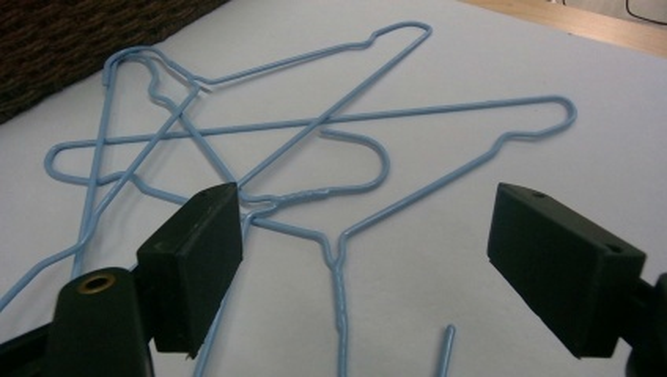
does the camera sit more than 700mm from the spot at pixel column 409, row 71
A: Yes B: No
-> B: No
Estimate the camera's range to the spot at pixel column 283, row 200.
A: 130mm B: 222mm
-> B: 222mm
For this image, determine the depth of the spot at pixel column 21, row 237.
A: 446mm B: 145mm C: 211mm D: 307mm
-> C: 211mm
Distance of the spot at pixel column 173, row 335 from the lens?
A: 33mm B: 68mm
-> B: 68mm
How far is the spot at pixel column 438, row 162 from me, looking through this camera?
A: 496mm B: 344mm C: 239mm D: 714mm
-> C: 239mm
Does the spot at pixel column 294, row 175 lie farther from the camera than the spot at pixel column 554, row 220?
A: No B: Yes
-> B: Yes
